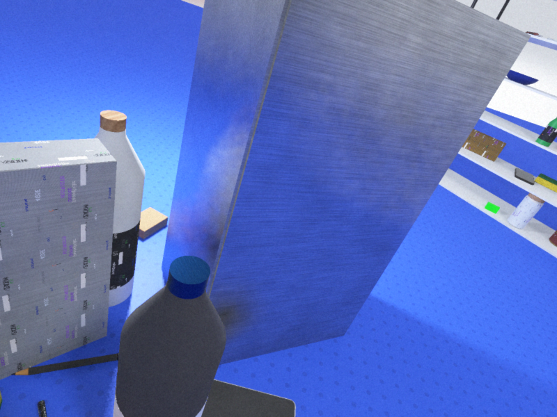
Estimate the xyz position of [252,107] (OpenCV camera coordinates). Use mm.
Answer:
(-23, -91, 315)

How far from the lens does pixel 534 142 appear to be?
4.110 ft

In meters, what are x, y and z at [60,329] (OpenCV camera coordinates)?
(-0.285, 0.157, 0.457)

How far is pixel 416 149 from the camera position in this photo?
42.4 centimetres

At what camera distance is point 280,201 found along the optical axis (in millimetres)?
385

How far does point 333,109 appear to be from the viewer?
33.9 centimetres

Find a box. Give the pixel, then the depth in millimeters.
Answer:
(151, 222), 737 millimeters

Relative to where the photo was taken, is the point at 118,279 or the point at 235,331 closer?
the point at 235,331

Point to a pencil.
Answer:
(67,365)

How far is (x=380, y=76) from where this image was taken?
1.106ft

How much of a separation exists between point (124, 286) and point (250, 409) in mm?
271

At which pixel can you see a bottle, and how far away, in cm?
(170, 347), 26.4 cm

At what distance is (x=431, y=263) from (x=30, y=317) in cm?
91.0

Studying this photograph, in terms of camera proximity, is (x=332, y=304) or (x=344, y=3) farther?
(x=332, y=304)

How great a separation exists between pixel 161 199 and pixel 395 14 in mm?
683

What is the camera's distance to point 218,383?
0.510 meters

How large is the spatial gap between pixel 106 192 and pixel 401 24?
0.341 m

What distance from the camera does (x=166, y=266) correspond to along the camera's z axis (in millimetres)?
630

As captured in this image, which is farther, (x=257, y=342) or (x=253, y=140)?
(x=257, y=342)

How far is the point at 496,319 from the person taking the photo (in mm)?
847
